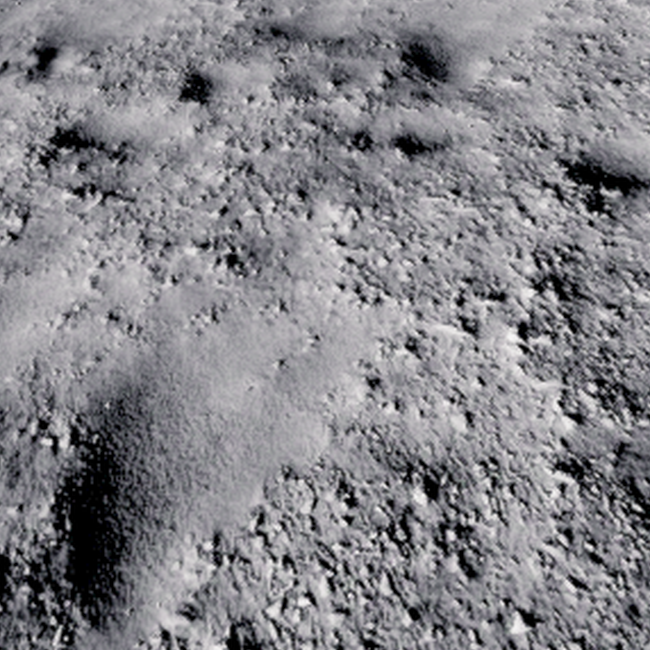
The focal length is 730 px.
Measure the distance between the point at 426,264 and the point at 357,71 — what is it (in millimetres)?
2613

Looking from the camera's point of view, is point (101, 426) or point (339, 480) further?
point (101, 426)

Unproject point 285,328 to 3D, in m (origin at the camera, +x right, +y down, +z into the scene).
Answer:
(-0.18, -0.01, 3.95)

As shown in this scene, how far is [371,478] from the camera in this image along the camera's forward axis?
3209mm

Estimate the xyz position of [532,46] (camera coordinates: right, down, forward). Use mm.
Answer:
(1685, -2280, 5520)

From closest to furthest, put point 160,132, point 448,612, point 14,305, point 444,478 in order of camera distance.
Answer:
1. point 448,612
2. point 444,478
3. point 14,305
4. point 160,132

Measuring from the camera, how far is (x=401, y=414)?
338 centimetres

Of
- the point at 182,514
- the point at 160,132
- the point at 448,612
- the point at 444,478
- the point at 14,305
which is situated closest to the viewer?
the point at 448,612

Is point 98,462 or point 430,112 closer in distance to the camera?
point 98,462

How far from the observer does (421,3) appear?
6.67 metres

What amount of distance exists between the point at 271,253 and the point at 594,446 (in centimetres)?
221

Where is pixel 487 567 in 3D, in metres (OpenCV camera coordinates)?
(0.62, 0.87, 2.82)

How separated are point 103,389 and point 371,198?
1.80 meters

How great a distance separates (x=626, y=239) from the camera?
3720mm

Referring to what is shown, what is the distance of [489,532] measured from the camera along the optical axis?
2896 mm

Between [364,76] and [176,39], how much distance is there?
241cm

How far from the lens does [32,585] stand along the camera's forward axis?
11.0ft

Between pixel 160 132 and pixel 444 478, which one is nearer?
pixel 444 478

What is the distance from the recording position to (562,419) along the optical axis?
10.2 feet

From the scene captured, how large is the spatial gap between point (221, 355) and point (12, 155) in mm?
3184

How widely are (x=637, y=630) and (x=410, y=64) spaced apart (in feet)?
15.0

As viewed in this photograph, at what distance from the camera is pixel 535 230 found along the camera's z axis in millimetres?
3957

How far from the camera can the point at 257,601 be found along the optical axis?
119 inches
